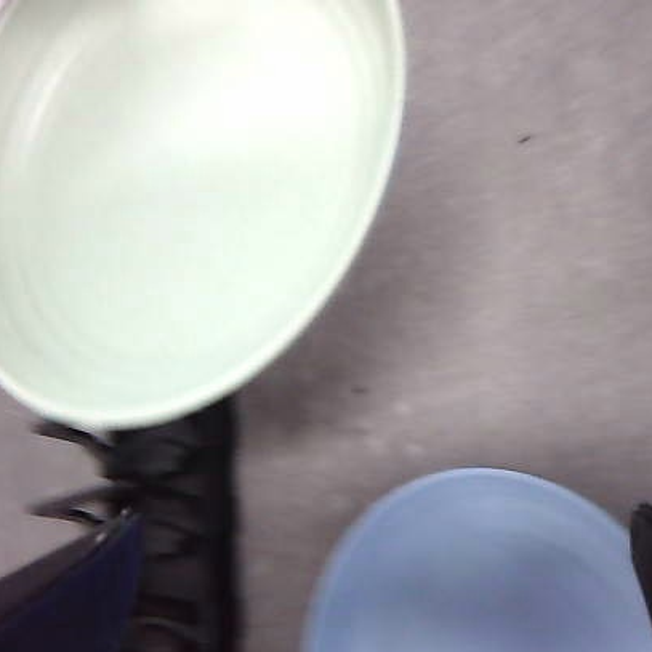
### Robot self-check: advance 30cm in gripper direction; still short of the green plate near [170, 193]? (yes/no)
No

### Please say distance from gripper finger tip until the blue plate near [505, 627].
About 22.1cm

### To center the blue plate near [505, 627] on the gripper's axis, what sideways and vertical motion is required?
Right 5.3cm and down 14.7cm

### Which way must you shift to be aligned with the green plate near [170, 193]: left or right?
Left

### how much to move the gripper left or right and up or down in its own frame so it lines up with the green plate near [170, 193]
Left 9.3cm and up 4.0cm

